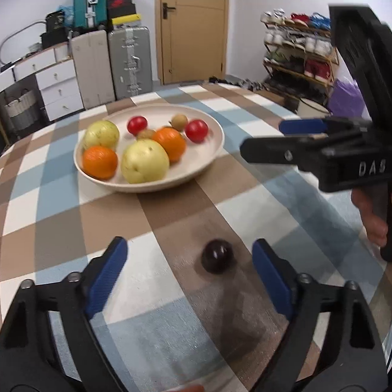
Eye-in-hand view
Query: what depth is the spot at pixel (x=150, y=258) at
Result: 141 mm
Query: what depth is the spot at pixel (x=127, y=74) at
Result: 1220 mm
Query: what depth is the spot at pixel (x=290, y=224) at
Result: 168 mm
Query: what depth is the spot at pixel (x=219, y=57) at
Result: 1907 mm
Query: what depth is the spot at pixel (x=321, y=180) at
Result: 71 mm
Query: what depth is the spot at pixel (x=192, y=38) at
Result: 1582 mm
